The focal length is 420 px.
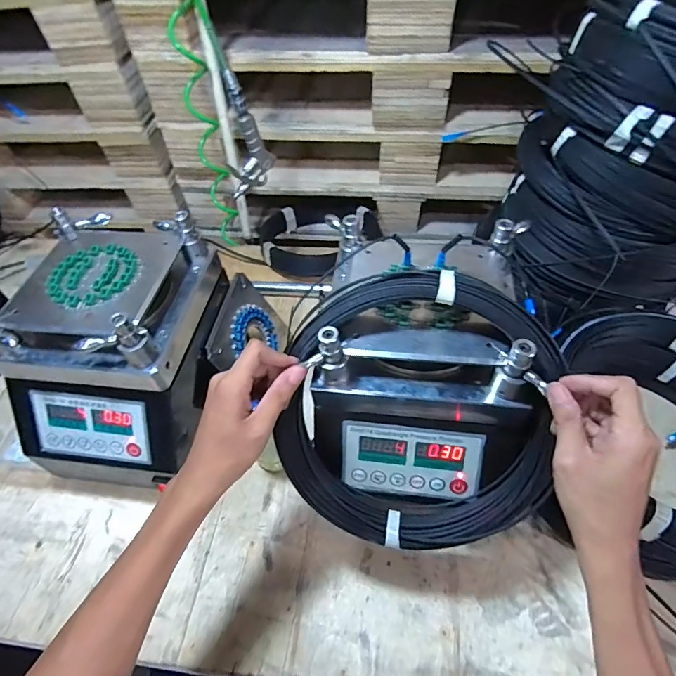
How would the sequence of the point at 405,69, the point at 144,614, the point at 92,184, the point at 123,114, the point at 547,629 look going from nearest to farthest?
the point at 144,614 < the point at 547,629 < the point at 405,69 < the point at 123,114 < the point at 92,184

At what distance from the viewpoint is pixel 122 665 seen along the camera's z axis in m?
0.328

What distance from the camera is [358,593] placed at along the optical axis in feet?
1.717

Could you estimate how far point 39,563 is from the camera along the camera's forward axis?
0.570 m

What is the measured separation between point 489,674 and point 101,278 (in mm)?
627

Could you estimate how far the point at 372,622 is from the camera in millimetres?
504

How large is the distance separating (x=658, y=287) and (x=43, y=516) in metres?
0.939

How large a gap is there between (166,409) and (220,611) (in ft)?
0.859

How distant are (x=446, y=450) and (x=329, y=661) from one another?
0.280 m

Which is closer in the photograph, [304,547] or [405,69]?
[304,547]

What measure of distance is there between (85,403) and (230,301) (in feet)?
0.776

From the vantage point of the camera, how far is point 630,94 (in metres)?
0.487

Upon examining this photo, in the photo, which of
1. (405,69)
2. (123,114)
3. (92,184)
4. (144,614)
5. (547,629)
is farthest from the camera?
(92,184)

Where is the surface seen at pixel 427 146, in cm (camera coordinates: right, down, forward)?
(17.7, -37.7, 83.0)

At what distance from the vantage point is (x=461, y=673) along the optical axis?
0.467 meters

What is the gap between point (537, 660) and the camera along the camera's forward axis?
467 mm

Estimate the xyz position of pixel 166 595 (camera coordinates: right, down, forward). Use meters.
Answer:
(-0.220, 0.330, 0.539)

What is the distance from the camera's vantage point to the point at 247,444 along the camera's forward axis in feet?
1.197

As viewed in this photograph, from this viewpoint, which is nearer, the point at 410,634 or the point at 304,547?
the point at 410,634

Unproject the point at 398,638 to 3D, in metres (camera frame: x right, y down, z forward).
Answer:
(0.070, 0.352, 0.493)

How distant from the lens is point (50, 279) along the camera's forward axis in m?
0.502

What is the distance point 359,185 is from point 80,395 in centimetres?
67.5

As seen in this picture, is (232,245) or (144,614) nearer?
(144,614)
